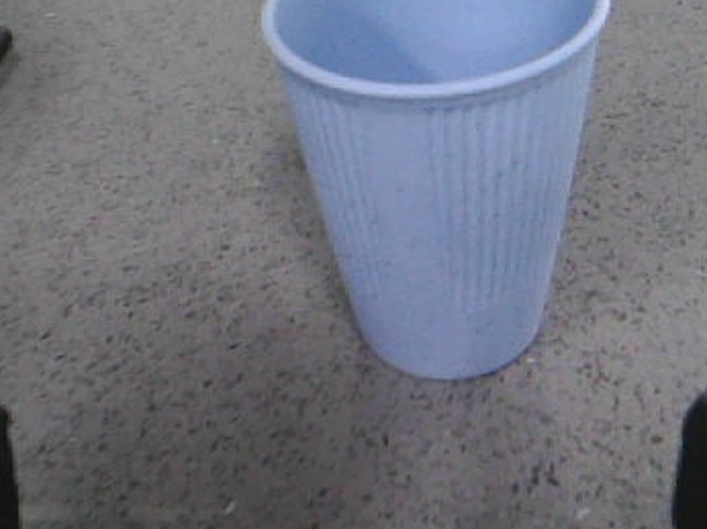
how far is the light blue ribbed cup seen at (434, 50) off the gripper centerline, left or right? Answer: 2.5 cm to the right
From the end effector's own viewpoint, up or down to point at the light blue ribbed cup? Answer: up
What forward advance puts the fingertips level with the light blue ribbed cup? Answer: 18.5 cm
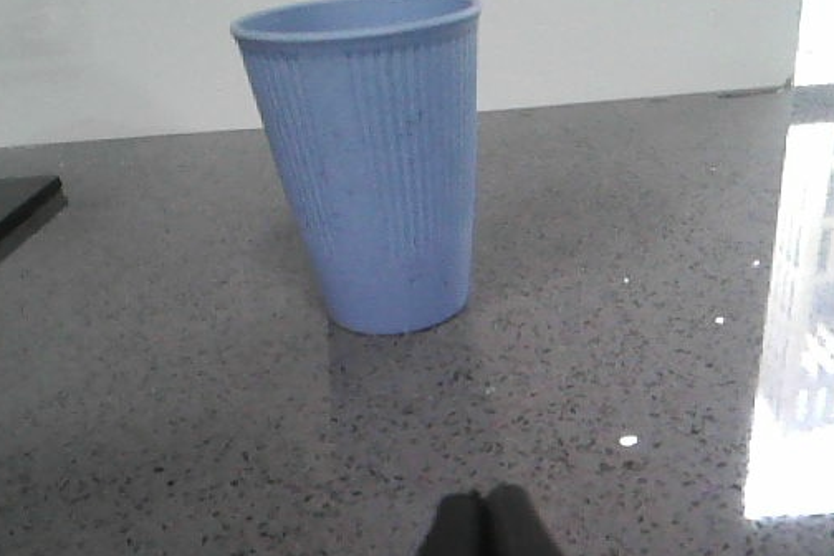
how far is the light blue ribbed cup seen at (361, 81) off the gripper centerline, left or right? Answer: 3.7 cm to the left
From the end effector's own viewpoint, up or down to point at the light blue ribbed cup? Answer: up
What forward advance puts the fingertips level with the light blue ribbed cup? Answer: 15.9 cm
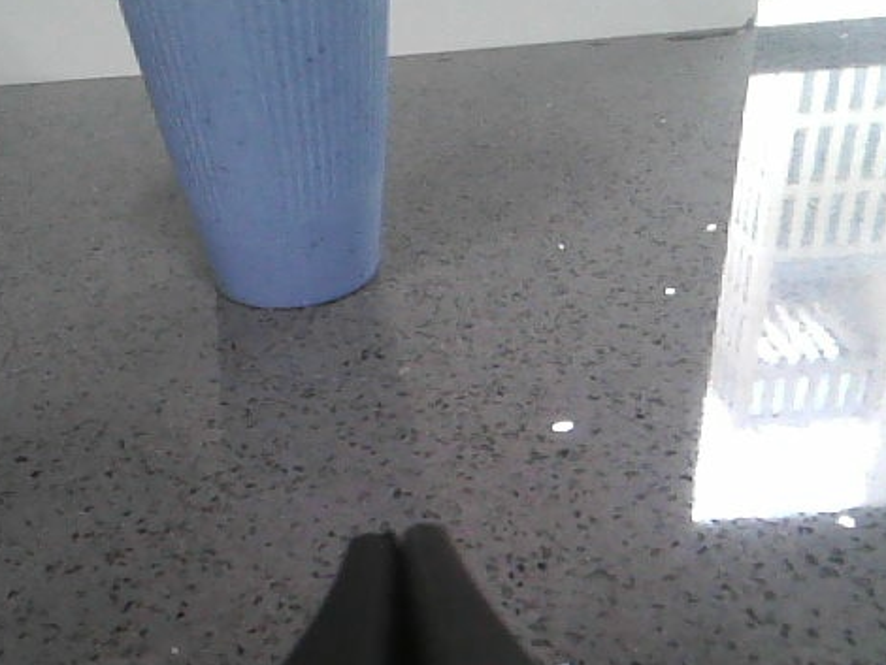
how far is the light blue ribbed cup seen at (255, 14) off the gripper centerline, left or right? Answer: 3.7 cm to the left
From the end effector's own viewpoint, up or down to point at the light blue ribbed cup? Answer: up
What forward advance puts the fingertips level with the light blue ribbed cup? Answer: 15.7 cm
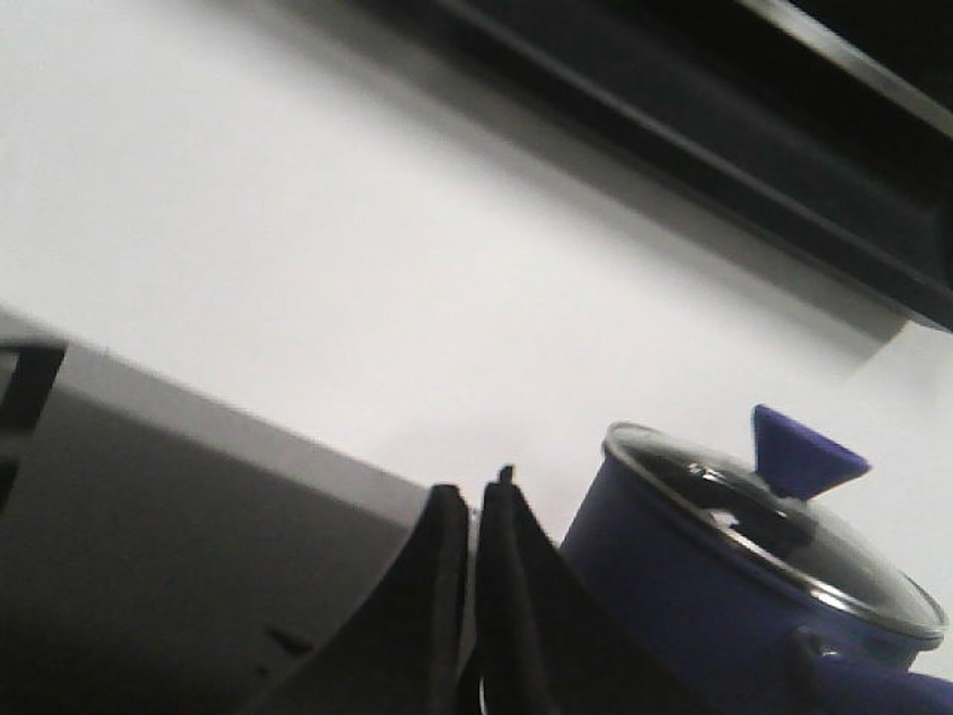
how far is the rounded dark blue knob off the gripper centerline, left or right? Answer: 15.1 cm to the right
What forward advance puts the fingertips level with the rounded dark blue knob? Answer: 19.5 cm
